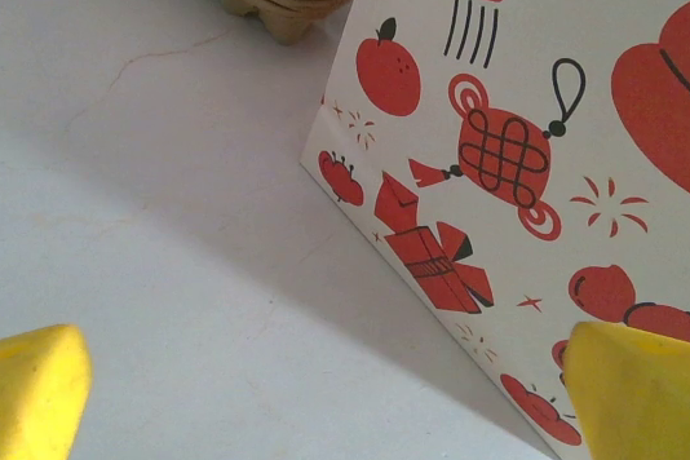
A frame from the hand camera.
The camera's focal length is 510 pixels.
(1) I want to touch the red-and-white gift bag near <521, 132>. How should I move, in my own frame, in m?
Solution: 0.065 m right, 0.008 m up, 0.087 m forward.
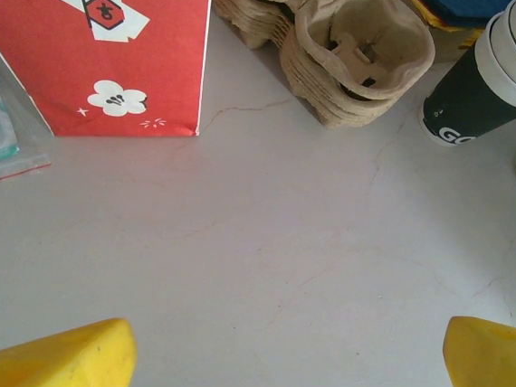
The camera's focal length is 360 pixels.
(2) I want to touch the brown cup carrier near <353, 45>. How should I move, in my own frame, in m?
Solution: 0.061 m right, 0.062 m up, 0.288 m forward.
